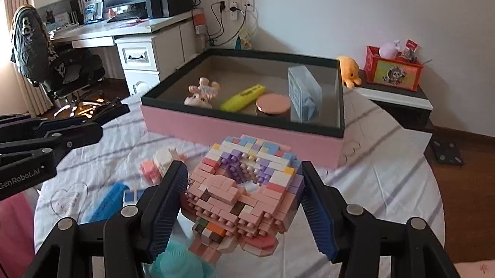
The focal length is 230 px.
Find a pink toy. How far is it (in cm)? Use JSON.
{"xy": [203, 93], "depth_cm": 35.9}
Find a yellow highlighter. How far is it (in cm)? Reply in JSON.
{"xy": [241, 100], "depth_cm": 38.0}
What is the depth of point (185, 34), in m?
1.378
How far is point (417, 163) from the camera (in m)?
0.243
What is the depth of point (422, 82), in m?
1.195
